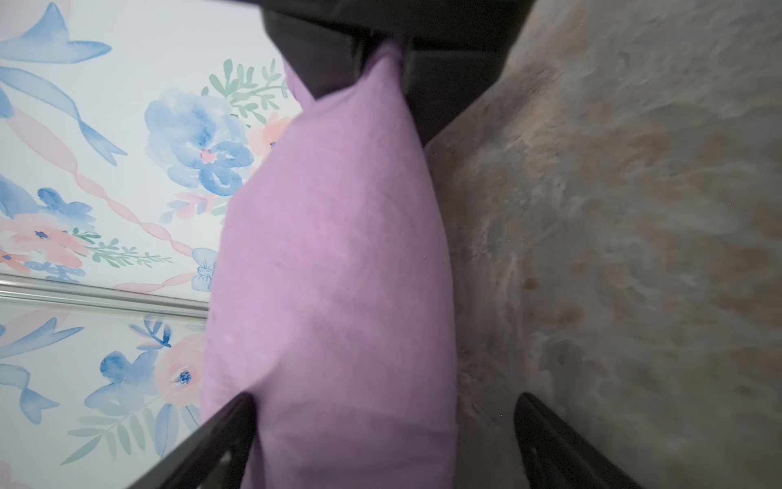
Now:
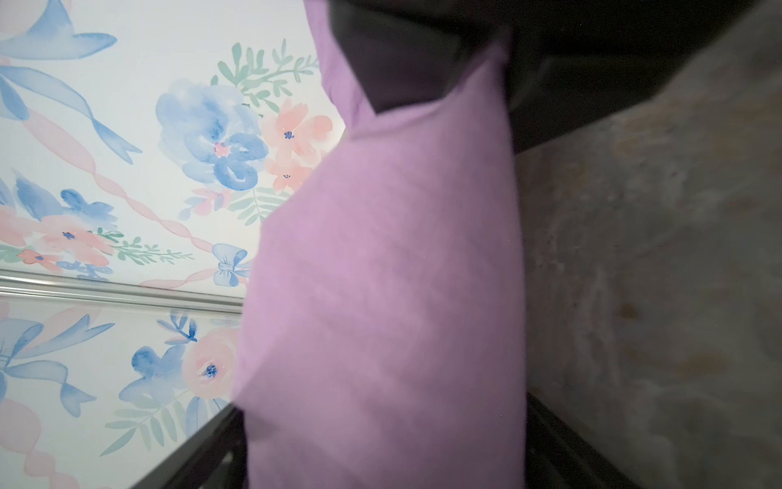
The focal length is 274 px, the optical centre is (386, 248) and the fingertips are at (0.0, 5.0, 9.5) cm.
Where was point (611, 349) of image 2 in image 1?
[518, 313]
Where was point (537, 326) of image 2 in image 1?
[472, 302]
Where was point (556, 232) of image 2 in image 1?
[487, 229]
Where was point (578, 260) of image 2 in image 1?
[500, 249]
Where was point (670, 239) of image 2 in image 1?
[555, 231]
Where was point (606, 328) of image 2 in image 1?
[516, 298]
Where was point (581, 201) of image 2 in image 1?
[504, 204]
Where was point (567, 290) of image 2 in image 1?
[493, 272]
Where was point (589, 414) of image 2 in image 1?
[503, 364]
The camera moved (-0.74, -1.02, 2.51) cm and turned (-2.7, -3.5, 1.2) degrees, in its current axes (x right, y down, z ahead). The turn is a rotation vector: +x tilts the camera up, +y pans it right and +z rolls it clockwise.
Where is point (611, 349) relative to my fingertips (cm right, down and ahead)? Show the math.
Same point in image 1: (518, 313)
Lens distortion: small
With the camera's turn undone = (518, 313) rotated by (2.7, 3.5, -1.2) degrees = (539, 298)
Parallax in x = 539 - 611 = -72 px
Pixels from centre = 539 - 386 = 153 px
Depth = (focal length · move right - pixels from centre · move ahead) / parallax = (274 · (-0.74) - 153 · 2.51) / (-72) = (-202.76 - 384.03) / (-72) = -586.79 / (-72) = 8.1 cm
Right of the camera ≈ 6.7 cm
Down from the camera ≈ 2.8 cm
From the fingertips = (right, down, depth) - fingertips = (6.7, 2.8, 8.1) - (0.0, 5.0, 9.5) = (6.7, -2.2, -1.4) cm
Between the fingers? no
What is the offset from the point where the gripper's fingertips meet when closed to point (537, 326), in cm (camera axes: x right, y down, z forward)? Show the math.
Same point in image 1: (472, 302)
Lens distortion: small
With the camera's turn undone = (472, 302) rotated by (2.7, 3.5, -1.2) degrees = (491, 288)
Parallax in x = 491 - 537 = -46 px
Pixels from centre = 491 - 386 = 105 px
Depth = (focal length · move right - pixels from centre · move ahead) / parallax = (274 · (-0.74) - 105 · 2.51) / (-46) = (-202.76 - 263.55) / (-46) = -466.31 / (-46) = 10.1 cm
Right of the camera ≈ 5.5 cm
Down from the camera ≈ 2.7 cm
From the fingertips = (right, down, depth) - fingertips = (5.5, 2.7, 10.1) - (0.0, 5.0, 9.5) = (5.5, -2.3, 0.6) cm
Between the fingers? no
